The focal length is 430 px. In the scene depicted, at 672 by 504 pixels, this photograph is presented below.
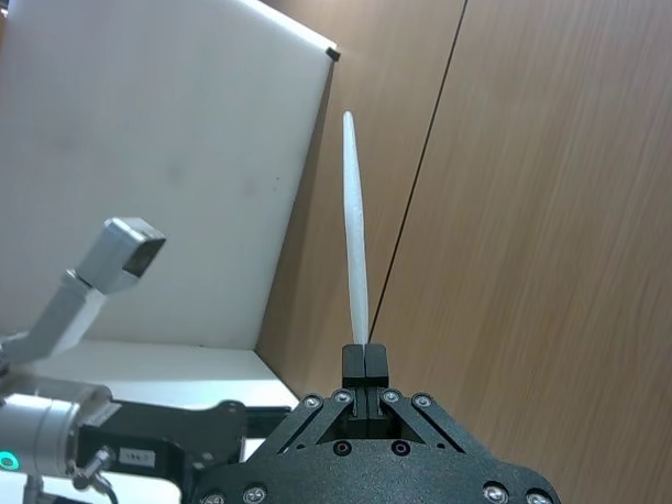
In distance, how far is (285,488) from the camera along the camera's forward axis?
0.090 meters

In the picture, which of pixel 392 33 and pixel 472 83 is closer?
pixel 472 83

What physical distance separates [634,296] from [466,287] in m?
0.184

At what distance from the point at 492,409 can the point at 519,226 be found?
0.679ft

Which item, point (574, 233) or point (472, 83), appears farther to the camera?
point (472, 83)

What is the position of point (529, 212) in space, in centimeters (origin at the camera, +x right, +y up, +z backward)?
(21.5, 4.3, -47.9)

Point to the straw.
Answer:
[355,245]

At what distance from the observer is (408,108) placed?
68.8 centimetres

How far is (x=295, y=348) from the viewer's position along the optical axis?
2.767 feet

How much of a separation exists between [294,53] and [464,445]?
90.9 centimetres

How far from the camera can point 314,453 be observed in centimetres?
9.9

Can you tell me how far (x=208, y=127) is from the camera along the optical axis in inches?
32.97

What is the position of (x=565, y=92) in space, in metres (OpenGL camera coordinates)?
(0.250, 0.173, -0.468)

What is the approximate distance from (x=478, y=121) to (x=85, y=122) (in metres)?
0.641

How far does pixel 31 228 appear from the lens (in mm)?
729

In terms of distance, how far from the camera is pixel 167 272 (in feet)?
2.818

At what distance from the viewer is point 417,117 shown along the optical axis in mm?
666

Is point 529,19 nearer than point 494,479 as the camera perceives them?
No
